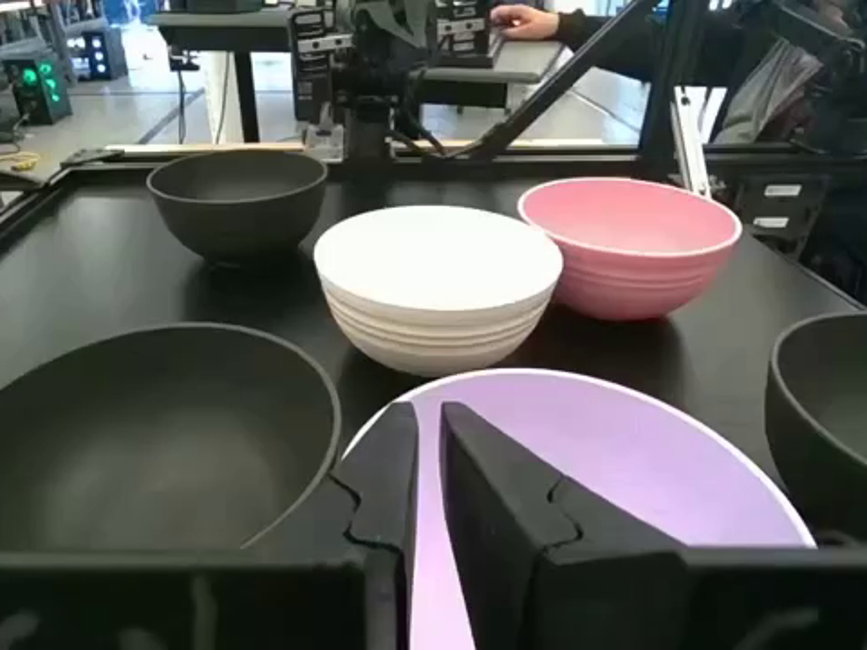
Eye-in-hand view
### Splitting the image down the middle, would the left piece hold less or more of the black top bowl at <858, 387> than the right piece?
less

### Which side edge, right or left, would the black top bowl at <858, 387> leave the frame through if it took the longest horizontal path out?
left

